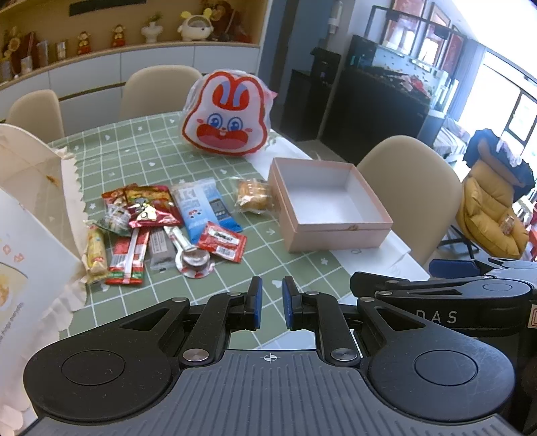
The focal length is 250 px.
Operator: Which would use up less space in a suitcase: the small red packet near (217, 239) or the pink box near (329, 208)?
A. the pink box B. the small red packet
Robot: B.
Operator: With a close-up lens at one fixed working distance, which of the small red packet near (217, 239) or the pink box near (329, 208) would take more scanning to image completely?
A. the pink box B. the small red packet
Robot: A.
